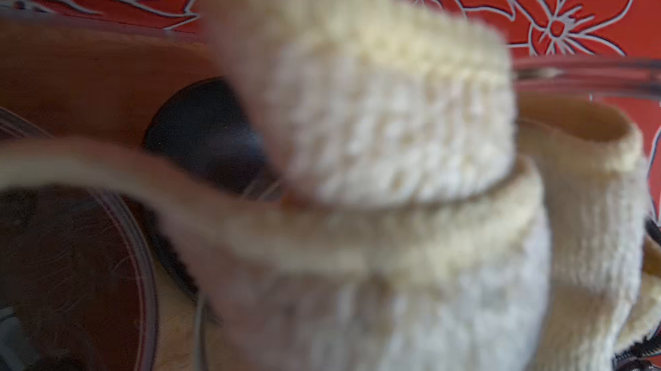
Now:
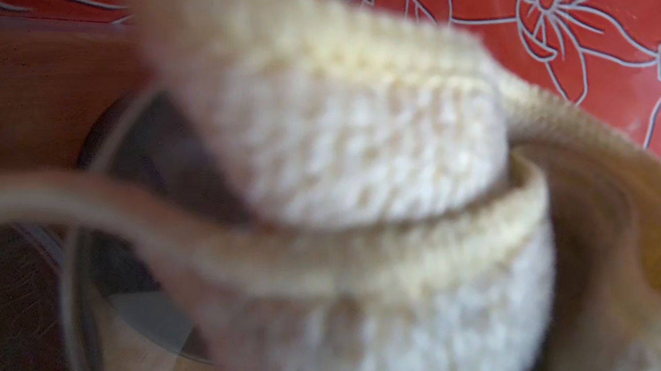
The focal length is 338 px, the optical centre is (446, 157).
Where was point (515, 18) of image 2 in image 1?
[527, 44]
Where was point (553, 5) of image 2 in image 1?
[562, 34]
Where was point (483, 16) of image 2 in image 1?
hidden
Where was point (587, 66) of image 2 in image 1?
hidden
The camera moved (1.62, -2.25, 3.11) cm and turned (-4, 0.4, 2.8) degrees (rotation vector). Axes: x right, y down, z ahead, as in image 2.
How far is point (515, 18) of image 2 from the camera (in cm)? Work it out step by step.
In image 1: (527, 44)
Lens distortion: small, but non-square pixels can throw off triangulation
Depth ≈ 59.6 cm
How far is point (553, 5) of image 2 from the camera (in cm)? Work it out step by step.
In image 1: (562, 34)
Lens distortion: small, but non-square pixels can throw off triangulation
Depth ≈ 57.2 cm
